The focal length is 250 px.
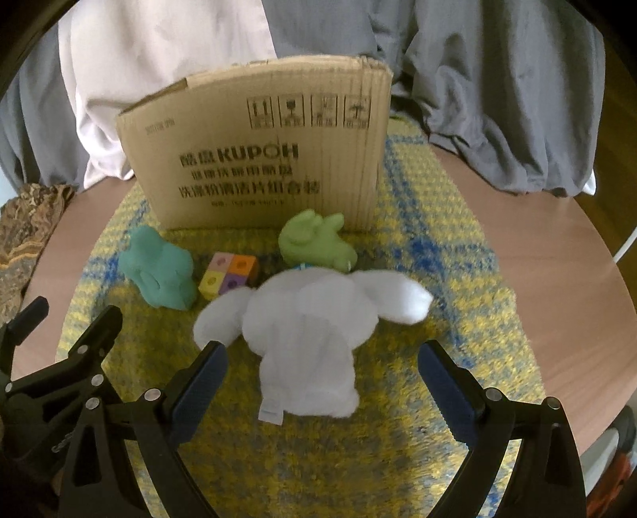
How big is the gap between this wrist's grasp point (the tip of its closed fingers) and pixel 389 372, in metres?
0.063

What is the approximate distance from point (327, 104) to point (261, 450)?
22.6 centimetres

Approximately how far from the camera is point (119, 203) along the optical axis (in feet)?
1.014

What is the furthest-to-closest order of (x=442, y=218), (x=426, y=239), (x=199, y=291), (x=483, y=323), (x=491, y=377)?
(x=442, y=218) → (x=426, y=239) → (x=199, y=291) → (x=483, y=323) → (x=491, y=377)

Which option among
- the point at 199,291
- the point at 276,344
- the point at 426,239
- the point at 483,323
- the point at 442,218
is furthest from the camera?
the point at 442,218

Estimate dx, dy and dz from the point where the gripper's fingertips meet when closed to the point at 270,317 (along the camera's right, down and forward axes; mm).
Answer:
(-28, -13, 1)

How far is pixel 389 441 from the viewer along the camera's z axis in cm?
12.8

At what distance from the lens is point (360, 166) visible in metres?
0.169

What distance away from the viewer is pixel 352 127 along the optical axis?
5.62 inches

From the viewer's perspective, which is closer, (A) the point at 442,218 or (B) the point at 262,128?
(B) the point at 262,128

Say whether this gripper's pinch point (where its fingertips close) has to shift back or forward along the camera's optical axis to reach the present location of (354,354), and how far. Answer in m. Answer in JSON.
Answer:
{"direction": "forward", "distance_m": 0.036}

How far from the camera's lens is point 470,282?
0.195 meters

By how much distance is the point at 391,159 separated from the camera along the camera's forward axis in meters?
0.319

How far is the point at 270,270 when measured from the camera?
0.209 m

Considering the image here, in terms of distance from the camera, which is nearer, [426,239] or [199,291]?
[199,291]

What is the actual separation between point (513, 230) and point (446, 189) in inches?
4.30

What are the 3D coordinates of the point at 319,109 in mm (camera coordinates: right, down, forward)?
(-1, -106, 133)

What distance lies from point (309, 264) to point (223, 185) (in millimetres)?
103

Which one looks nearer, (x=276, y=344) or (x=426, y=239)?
(x=276, y=344)

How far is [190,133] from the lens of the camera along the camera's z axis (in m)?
0.147

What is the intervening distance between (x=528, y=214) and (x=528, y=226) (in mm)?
35

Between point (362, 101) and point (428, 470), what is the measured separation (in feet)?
0.798

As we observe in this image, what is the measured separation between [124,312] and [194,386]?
0.187 metres

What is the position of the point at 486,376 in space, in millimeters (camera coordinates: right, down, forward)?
(127, 79, 145)

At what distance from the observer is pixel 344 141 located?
0.153 meters

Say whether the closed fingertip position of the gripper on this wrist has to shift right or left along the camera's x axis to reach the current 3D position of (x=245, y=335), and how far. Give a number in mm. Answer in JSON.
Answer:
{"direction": "left", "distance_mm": 46}

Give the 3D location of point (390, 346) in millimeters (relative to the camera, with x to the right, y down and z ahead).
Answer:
(50, 53, 167)
